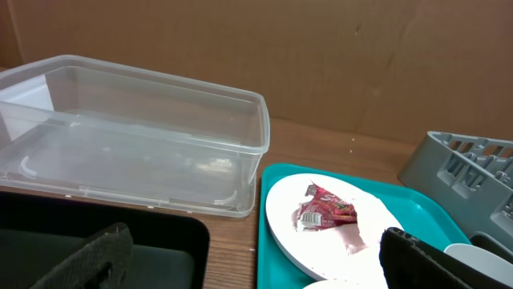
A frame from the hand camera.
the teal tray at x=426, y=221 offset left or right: right: 26 centimeters
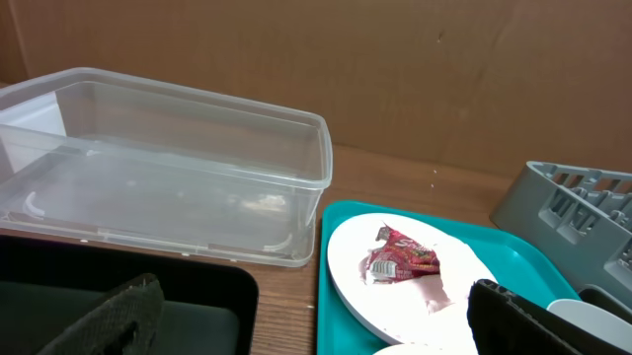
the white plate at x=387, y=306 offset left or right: right: 7 centimeters
